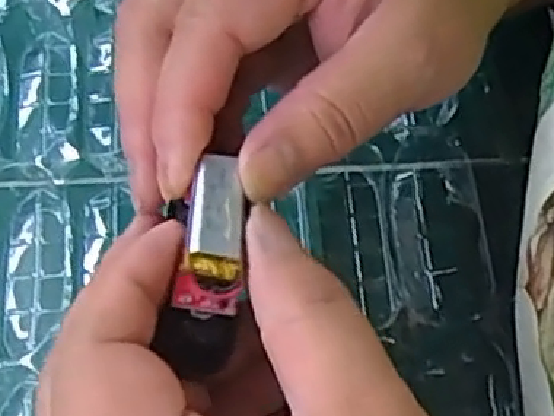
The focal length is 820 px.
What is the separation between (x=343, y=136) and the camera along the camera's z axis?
0.709 feet

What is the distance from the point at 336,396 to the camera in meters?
0.18

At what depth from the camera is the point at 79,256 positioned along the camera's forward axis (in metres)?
0.33

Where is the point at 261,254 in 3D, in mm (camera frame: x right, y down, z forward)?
(-4, 11, 200)

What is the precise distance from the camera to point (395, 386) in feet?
0.60

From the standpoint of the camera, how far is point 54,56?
36.1 centimetres

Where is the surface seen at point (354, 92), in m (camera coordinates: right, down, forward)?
(0.020, -0.030, 0.214)

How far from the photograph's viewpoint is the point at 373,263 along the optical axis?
0.33m

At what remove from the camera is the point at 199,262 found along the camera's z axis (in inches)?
7.75

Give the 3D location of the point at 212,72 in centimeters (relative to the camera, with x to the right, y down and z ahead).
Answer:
(-1.6, -3.4, 20.6)

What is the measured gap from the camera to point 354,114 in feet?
0.71

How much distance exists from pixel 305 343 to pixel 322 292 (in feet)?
0.04

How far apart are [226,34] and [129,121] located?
1.42 inches

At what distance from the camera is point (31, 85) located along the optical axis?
0.36 meters
